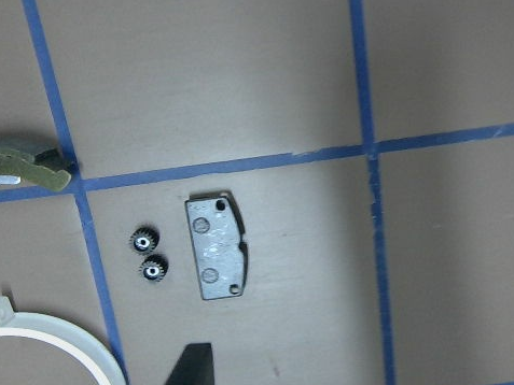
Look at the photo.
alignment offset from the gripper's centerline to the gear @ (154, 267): 17.6 cm left, 6.8 cm down.
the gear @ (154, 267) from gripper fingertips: 36.7 cm.
